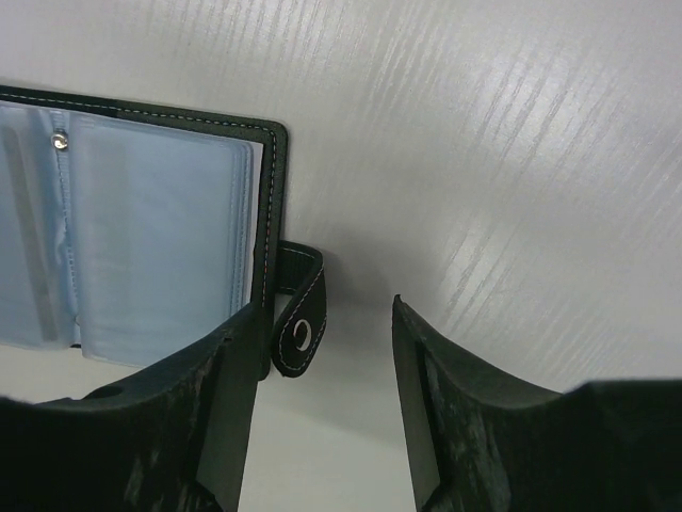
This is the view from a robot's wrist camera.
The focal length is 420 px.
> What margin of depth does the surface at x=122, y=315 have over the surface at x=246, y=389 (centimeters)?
The surface at x=122, y=315 is farther by 4.3 centimetres.
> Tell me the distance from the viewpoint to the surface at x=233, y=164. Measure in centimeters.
13.8 centimetres from the camera.
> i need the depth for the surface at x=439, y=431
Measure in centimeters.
About 7.7 centimetres.
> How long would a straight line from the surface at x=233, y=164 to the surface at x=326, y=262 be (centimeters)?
They're about 4.8 centimetres apart.
